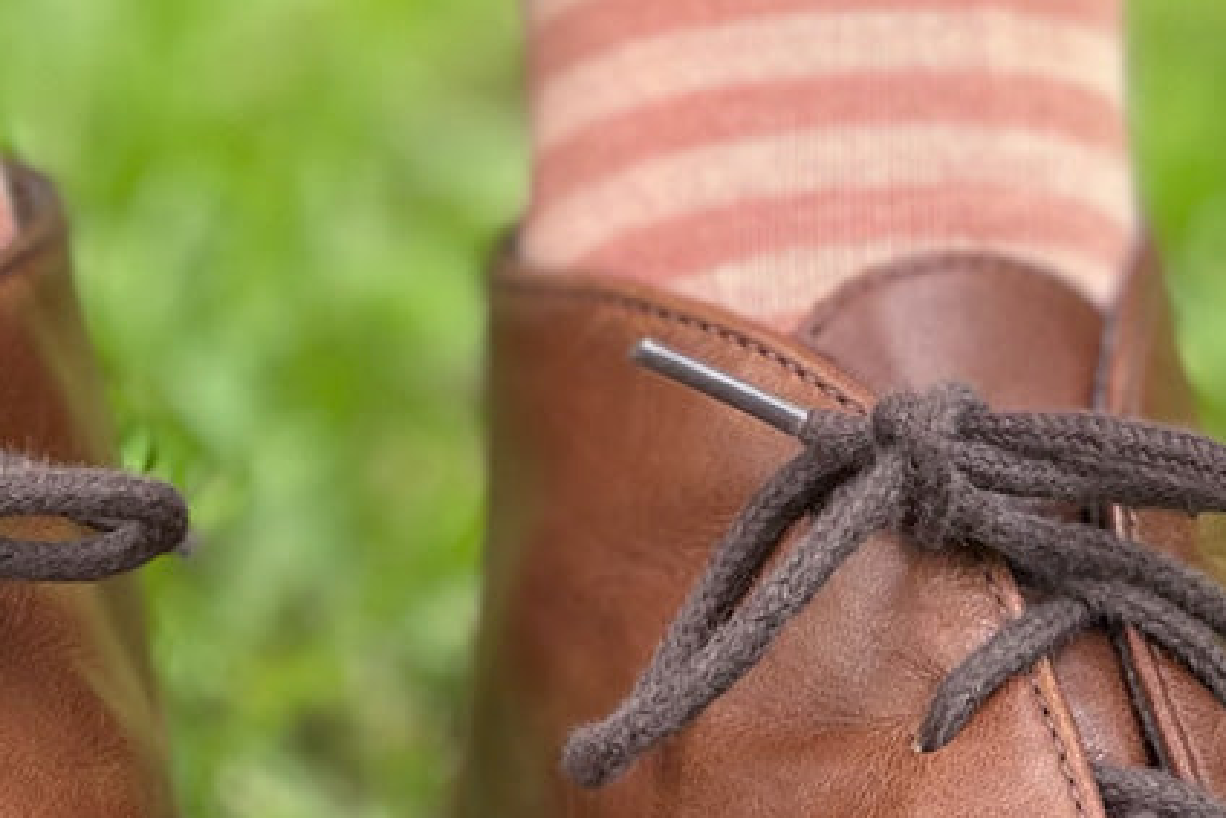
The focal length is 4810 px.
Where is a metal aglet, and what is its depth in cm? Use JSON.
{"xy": [724, 385], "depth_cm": 58.1}
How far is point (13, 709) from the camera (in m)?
0.552
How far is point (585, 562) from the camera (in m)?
0.602
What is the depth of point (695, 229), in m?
0.624
